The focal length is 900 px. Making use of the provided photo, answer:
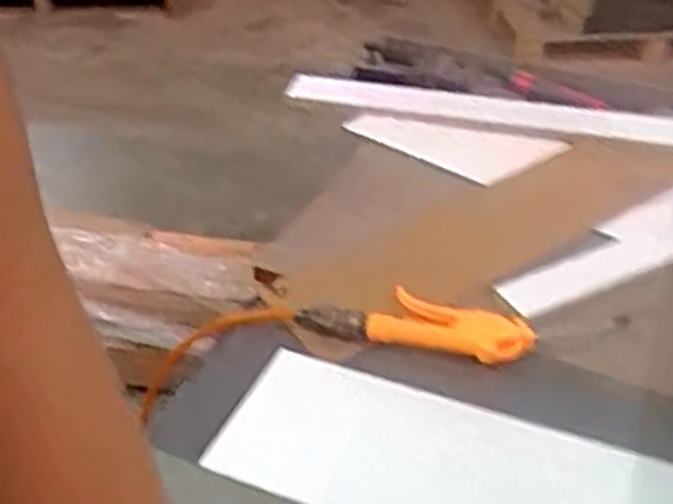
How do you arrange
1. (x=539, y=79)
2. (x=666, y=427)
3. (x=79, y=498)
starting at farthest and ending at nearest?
(x=539, y=79) → (x=666, y=427) → (x=79, y=498)

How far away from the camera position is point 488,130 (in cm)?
107.7

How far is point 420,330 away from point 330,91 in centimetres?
43.9

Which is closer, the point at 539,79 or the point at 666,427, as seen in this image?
the point at 666,427

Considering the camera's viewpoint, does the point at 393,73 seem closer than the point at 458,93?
No

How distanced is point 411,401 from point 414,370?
39 mm

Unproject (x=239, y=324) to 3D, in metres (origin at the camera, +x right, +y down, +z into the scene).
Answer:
(-0.087, 0.065, 0.805)

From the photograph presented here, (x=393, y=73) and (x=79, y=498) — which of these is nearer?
(x=79, y=498)

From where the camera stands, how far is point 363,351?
2.512ft

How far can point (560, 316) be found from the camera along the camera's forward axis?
31.92 inches

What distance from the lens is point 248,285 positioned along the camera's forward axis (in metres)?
1.732

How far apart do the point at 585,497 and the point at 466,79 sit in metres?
0.683

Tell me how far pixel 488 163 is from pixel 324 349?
1.347 ft

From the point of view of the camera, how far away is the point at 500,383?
0.738 meters

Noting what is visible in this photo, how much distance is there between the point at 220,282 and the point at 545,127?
0.871 meters

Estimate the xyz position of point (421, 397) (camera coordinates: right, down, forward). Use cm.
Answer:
(6.8, 11.6, 71.7)

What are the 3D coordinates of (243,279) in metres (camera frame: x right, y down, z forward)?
(-0.179, 0.053, 1.742)

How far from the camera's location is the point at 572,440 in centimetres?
68.1

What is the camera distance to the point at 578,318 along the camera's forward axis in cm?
80.8

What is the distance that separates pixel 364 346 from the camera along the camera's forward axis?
76.8 cm

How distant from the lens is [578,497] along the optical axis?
24.85 inches

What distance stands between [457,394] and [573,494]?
4.96 inches

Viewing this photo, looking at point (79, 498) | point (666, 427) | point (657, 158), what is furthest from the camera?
point (657, 158)
